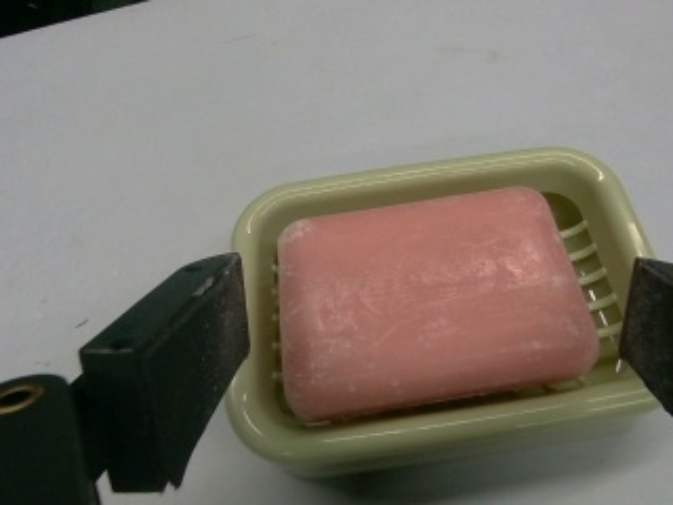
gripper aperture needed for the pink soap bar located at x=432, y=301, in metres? 0.052 metres.
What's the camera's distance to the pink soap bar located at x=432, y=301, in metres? 0.112 metres.
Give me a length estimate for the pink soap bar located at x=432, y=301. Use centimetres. 7.6 centimetres.
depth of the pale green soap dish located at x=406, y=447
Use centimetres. 11.0 centimetres.
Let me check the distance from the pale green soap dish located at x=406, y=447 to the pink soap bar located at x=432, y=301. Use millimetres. 36 millimetres.
